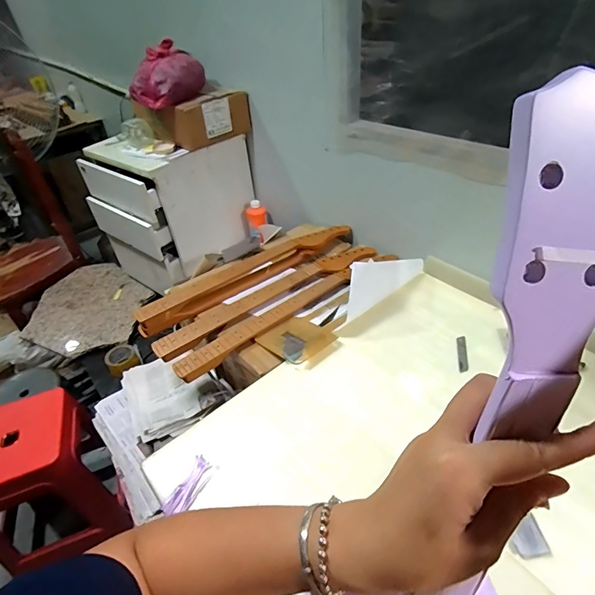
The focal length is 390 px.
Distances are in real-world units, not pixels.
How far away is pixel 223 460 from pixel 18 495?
2.230 ft

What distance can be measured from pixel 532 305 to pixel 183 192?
1188 millimetres

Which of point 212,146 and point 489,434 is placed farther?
point 212,146

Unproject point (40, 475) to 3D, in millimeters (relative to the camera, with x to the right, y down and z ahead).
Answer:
(-632, 437, 969)

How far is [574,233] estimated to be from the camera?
17.2 cm

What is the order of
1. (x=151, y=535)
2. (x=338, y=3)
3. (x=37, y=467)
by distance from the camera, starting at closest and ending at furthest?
1. (x=151, y=535)
2. (x=338, y=3)
3. (x=37, y=467)

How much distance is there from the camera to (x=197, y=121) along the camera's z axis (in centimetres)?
114.0

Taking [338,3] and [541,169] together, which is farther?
[338,3]

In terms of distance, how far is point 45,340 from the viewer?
1.380 m

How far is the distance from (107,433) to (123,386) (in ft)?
0.425

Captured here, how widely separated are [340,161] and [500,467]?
3.987 ft

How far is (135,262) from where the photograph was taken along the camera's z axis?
1.623 m

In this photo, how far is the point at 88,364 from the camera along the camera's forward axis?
50.31 inches

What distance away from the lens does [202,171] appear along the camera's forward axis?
4.053ft

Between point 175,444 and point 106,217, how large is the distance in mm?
952

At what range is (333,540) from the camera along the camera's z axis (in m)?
0.226

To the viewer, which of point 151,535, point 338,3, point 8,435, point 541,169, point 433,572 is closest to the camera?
point 541,169

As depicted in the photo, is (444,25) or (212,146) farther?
(212,146)

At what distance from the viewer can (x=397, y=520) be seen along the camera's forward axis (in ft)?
0.666

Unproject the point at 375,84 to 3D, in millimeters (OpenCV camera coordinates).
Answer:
(232, -632, 1169)

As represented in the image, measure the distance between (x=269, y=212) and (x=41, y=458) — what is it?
0.997 m

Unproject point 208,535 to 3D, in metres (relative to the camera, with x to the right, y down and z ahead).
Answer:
(-0.061, 0.164, 0.270)

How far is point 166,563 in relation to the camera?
0.262 metres
